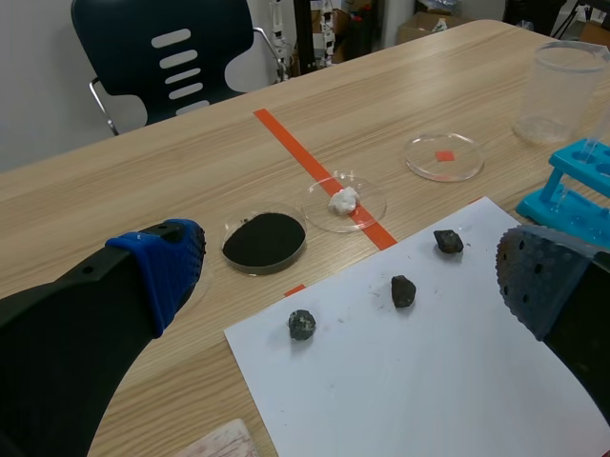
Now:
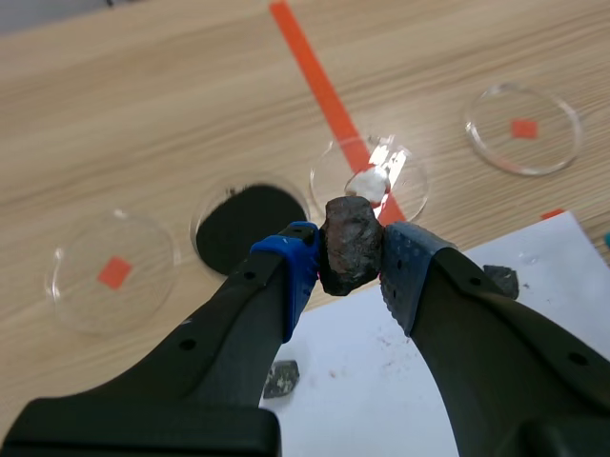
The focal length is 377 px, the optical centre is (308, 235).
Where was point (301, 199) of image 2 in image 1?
[297, 217]
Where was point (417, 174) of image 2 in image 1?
[377, 192]
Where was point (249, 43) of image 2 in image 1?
[243, 134]
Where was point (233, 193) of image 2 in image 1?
[246, 221]
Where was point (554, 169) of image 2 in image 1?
[470, 175]
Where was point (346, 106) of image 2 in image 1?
[319, 160]
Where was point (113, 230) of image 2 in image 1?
hidden
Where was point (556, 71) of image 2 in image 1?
[458, 123]
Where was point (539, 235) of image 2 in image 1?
[470, 213]
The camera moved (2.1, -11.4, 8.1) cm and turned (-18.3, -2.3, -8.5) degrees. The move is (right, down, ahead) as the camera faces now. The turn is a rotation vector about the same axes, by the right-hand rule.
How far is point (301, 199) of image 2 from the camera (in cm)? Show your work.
Same point in image 1: (297, 217)
Lens distortion: small
Without the rotation = (297, 217) rotated by (18.3, 2.3, 8.5) degrees = (324, 90)
Parallax in y = 90 − 199 = -109 px
Pixels from centre = 90 − 235 = -145 px
Depth = (focal length × move down − pixels from centre × move ahead) ÷ parallax = (377 × (-11.4) − (-145) × 8.1) ÷ (-109) = (-4297.8 − (-1174.5)) ÷ (-109) = -3123.3 ÷ (-109) = 28.7 cm
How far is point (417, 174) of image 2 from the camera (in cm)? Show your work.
Same point in image 1: (377, 192)
Lens distortion: small
Without the rotation = (377, 192) rotated by (18.3, 2.3, 8.5) degrees = (416, 74)
Parallax in y = 74 − 174 = -100 px
Pixels from centre = 74 − 235 = -161 px
Depth = (focal length × move down − pixels from centre × move ahead) ÷ parallax = (377 × (-11.4) − (-161) × 8.1) ÷ (-100) = (-4297.8 − (-1304.1)) ÷ (-100) = -2993.7 ÷ (-100) = 29.9 cm
